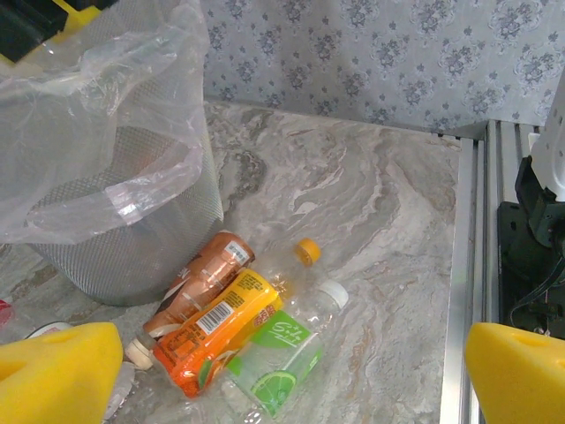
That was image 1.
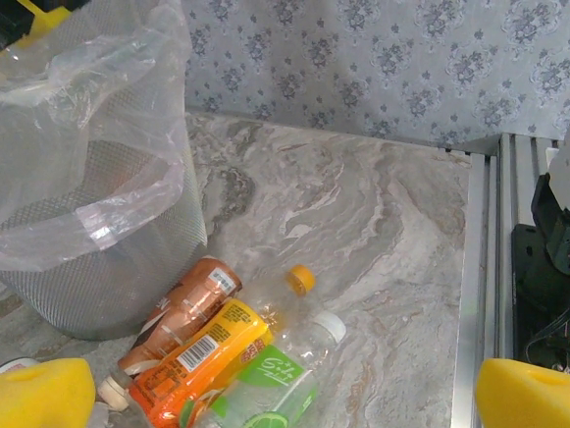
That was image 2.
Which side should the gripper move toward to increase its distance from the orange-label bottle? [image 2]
Right.

